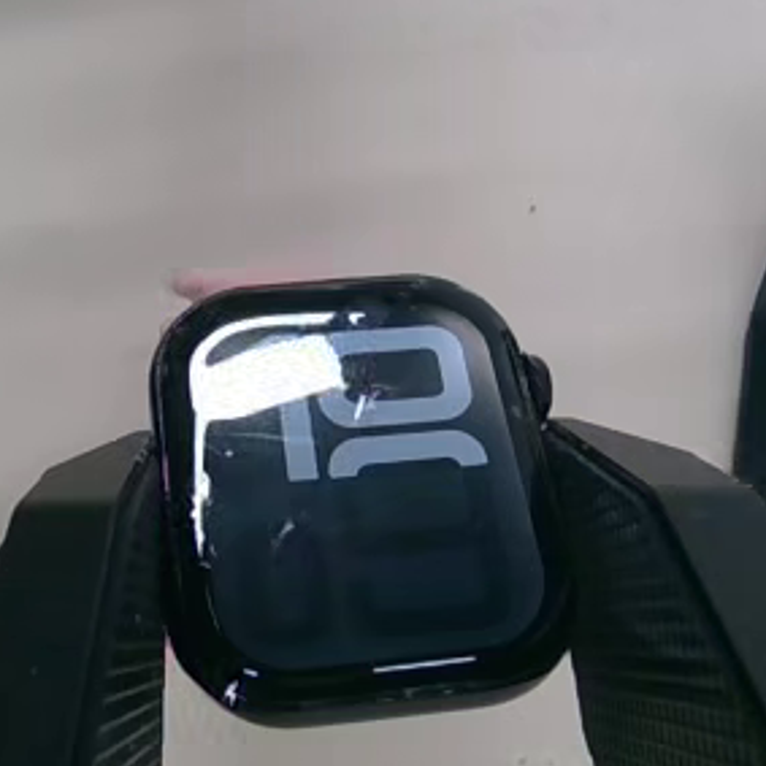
width (the watch at <364, 558>): 3.3 cm
